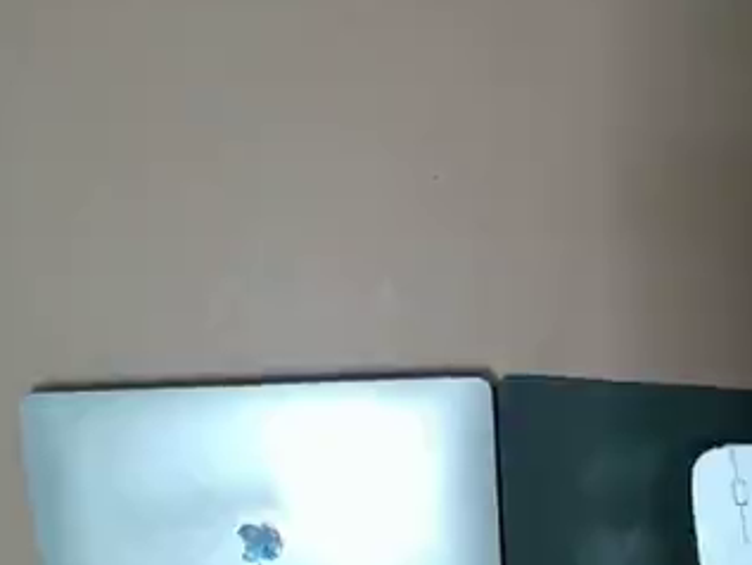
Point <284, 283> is 0.00 m above the table.
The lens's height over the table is 0.57 m.
